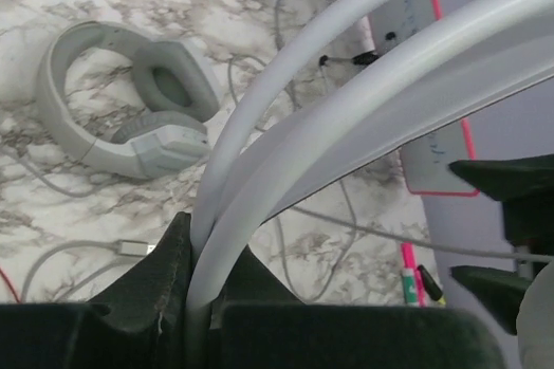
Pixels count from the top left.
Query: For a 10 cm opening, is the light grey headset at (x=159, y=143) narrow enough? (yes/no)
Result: no
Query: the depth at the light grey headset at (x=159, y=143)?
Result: ~47.9 cm
